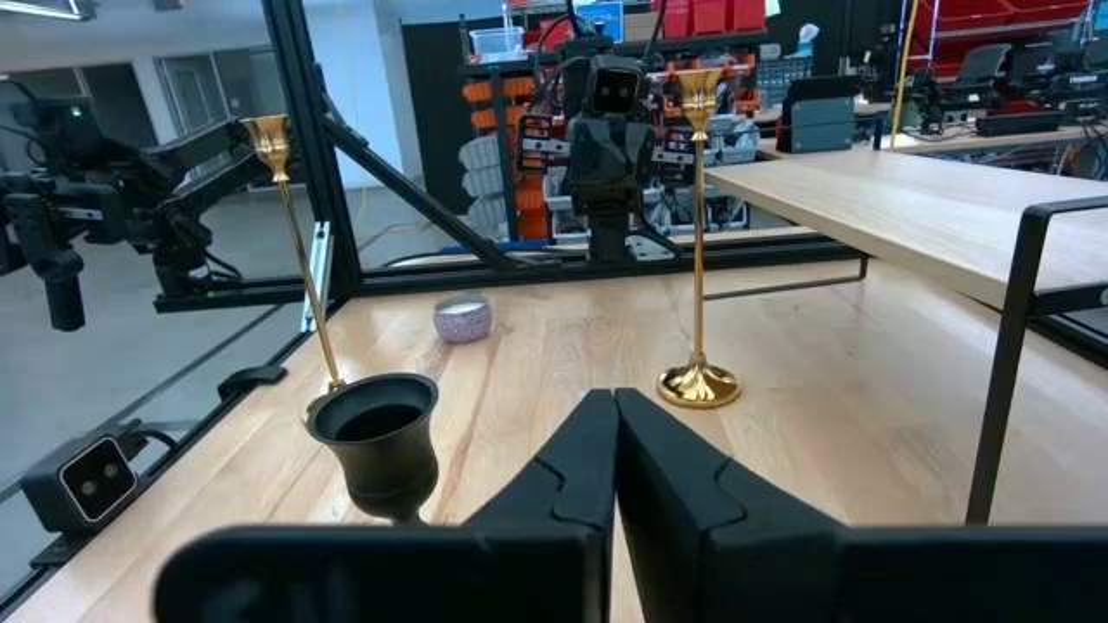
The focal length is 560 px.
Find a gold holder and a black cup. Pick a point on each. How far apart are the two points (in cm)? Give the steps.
Gold holder: at (698, 386), depth: about 44.5 cm
Black cup: at (371, 417), depth: about 14.6 cm
Difference across the image: about 16.4 cm
Depth difference = 44.5 - 14.6 = 29.9 cm
Distance = sqrt(difference across the image^2 + depth difference^2) = sqrt(16.4^2 + 29.9^2) = 34.1 cm
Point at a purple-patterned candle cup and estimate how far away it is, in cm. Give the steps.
Position in the image: (463, 312)
Edge pixels: (435, 318), (490, 318)
Span in pixels = 490 - 435 = 55 px
Actual span: about 5.8 cm
Distance from the camera = focal length * actual span / span in pixels = 560 * 5.8 / 55 = 59.1 cm
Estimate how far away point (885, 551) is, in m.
0.034
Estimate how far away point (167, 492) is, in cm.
39.3
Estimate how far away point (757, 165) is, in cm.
58.9
